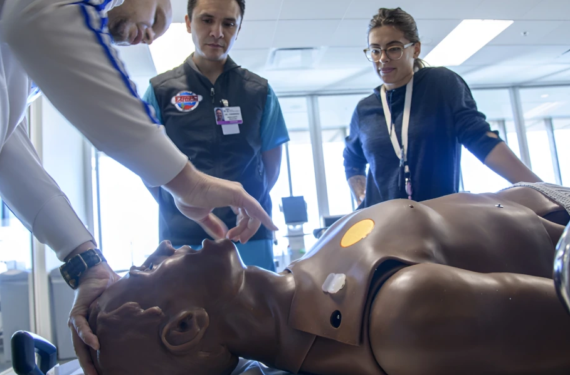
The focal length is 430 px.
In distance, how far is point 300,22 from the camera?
160 inches

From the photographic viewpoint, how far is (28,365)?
1.09 meters

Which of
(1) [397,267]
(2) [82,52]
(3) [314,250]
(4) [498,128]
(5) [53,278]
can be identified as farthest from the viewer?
(4) [498,128]

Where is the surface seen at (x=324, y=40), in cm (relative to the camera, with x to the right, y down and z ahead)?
(41, -152, 444)

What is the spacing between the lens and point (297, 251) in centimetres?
466

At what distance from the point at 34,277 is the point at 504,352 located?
390 cm

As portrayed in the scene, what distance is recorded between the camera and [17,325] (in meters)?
3.35

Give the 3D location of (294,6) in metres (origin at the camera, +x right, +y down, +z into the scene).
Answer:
(0.08, -1.60, 3.81)

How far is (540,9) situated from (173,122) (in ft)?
13.4

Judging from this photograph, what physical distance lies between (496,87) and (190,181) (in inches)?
261

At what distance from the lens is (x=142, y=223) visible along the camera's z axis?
6021mm

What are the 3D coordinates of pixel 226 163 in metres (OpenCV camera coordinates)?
(-0.24, -0.10, 1.79)

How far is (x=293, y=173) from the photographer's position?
6.74m

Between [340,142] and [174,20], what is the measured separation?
441 cm

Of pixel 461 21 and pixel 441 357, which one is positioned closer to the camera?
pixel 441 357

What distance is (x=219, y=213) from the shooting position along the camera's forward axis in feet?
5.72

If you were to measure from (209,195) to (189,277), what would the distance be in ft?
0.74

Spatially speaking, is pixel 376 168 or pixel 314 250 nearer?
pixel 314 250

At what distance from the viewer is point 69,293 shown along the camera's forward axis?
3870 mm

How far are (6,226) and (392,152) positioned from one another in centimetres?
281

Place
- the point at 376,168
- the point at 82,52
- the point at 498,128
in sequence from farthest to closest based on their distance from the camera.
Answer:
the point at 498,128, the point at 376,168, the point at 82,52

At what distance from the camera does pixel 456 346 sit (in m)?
0.70

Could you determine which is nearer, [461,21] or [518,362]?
[518,362]
